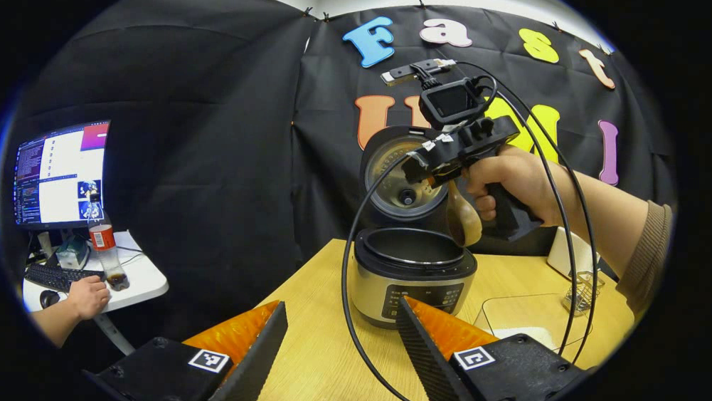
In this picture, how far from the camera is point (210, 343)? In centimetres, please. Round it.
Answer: I'd estimate 7 cm.
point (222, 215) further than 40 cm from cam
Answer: yes
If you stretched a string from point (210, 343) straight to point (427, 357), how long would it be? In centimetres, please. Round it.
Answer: Just about 10 cm.
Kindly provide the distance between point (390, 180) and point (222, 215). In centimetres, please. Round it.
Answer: Just about 61 cm.
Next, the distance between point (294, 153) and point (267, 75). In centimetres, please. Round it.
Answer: Estimated: 42 cm.
